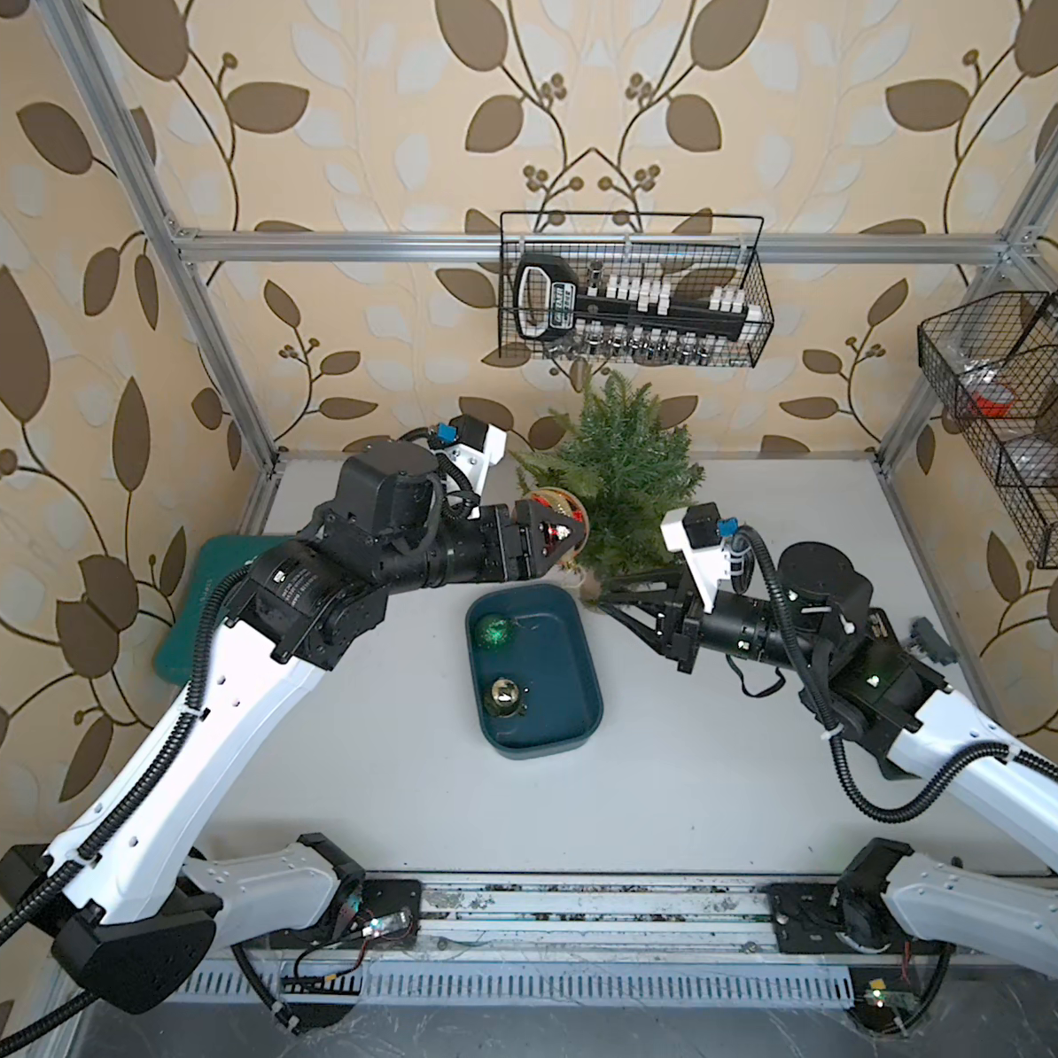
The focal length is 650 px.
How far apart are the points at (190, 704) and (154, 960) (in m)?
0.161
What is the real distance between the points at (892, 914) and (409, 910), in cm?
50.9
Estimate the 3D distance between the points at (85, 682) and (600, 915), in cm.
68.2
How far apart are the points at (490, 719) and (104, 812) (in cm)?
54.4
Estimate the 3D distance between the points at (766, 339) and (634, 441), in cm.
27.4
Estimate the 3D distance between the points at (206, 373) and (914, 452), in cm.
126.3
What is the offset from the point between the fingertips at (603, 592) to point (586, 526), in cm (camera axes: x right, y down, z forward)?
-2.0, -6.6, -2.8
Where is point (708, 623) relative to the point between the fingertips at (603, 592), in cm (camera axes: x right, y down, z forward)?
8.8, 2.1, -6.2
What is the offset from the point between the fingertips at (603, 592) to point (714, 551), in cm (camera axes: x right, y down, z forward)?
8.6, -4.5, -9.0
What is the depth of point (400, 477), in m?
0.455
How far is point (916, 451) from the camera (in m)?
1.210
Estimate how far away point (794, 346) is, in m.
1.082
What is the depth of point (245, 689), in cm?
41.0
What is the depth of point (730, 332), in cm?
86.8
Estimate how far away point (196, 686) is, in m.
0.408
